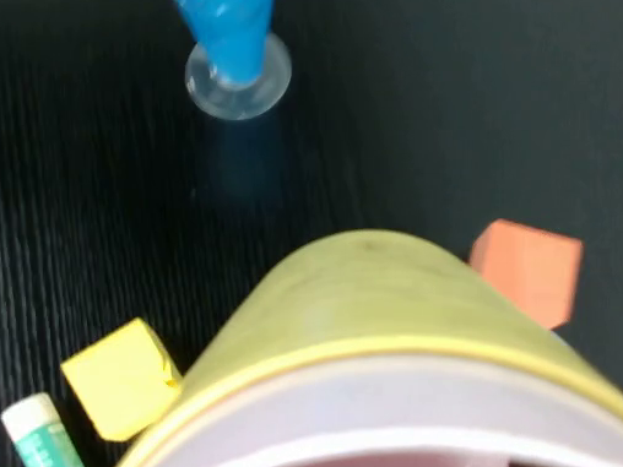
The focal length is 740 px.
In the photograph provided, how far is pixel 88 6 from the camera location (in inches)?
14.26

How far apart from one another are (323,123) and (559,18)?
13.0 cm

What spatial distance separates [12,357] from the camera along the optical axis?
0.311 meters

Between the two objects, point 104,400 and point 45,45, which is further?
point 45,45

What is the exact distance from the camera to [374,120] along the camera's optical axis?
0.351 metres

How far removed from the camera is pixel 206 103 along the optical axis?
34.6 centimetres

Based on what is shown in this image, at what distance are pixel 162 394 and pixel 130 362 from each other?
0.058 ft

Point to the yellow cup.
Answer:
[369,303]

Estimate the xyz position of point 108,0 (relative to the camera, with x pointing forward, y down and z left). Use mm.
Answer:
(364, -115, 100)

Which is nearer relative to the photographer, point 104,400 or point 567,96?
point 104,400

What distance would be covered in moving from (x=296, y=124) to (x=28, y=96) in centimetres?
12.6

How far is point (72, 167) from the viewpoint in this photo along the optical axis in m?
0.337

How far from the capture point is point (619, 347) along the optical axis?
1.053 feet

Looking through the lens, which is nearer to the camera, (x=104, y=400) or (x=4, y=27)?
(x=104, y=400)

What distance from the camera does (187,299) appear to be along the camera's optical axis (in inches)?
12.65

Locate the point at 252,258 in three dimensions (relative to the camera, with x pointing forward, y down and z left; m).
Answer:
(0.328, 0.011, 0.026)

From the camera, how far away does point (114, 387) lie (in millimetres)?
285

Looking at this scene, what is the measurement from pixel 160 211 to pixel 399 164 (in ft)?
0.367
